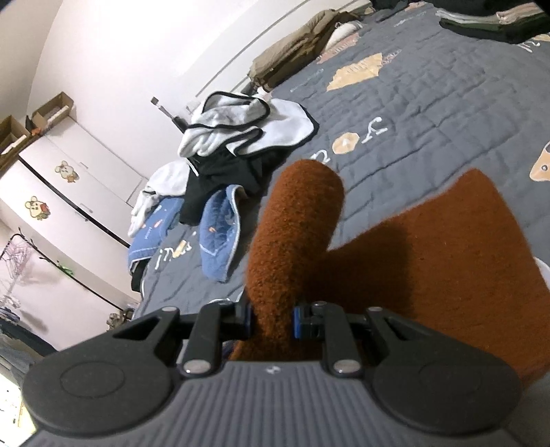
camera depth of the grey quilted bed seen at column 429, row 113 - 31.9 centimeters
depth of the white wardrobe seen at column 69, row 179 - 166.4 centimeters
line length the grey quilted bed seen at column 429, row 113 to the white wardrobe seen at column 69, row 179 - 243.5 centimeters
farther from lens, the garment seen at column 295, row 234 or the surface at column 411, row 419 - The garment seen at column 295, row 234
